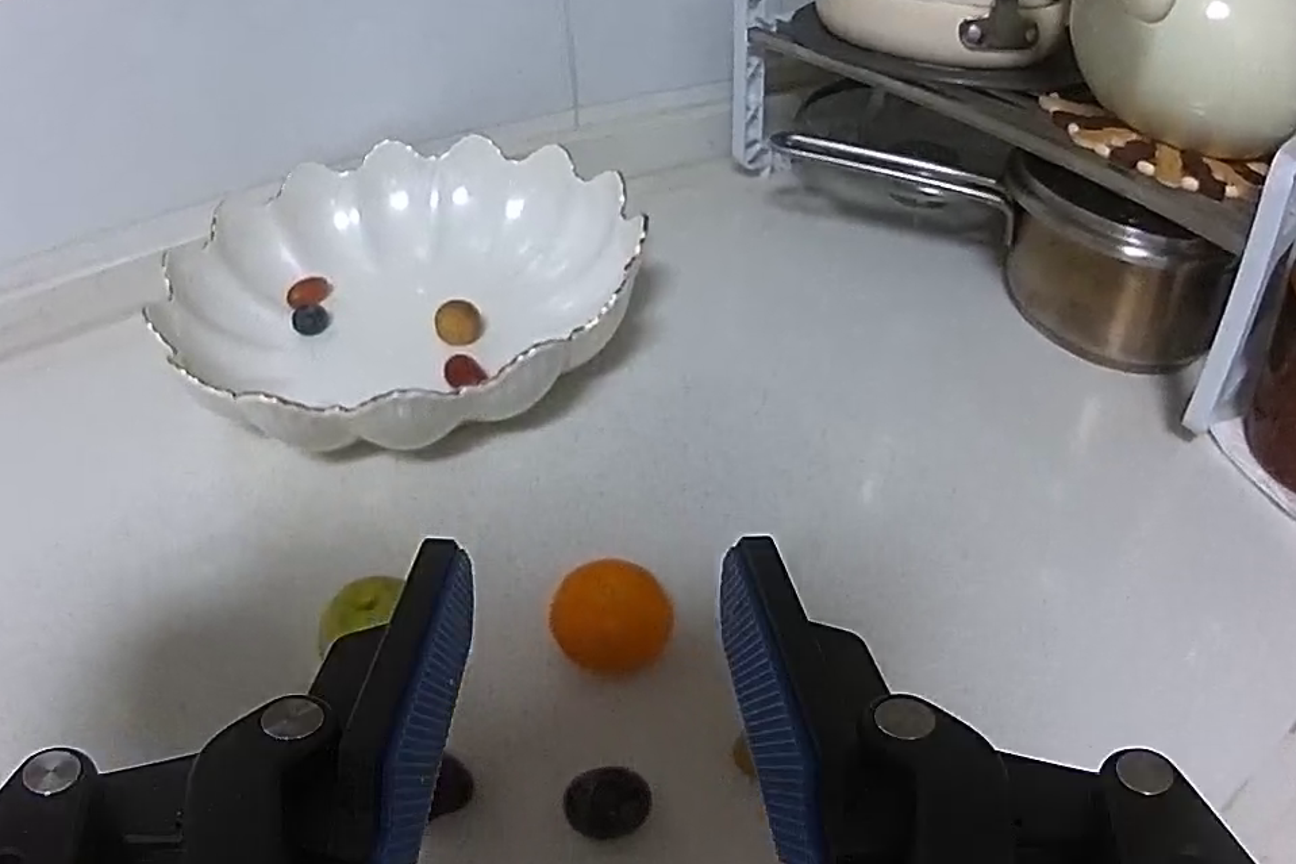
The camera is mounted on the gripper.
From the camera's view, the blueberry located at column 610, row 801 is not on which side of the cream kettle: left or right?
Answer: right
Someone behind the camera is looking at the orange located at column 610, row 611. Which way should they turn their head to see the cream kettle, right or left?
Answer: right
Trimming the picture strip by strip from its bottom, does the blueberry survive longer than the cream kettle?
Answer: no
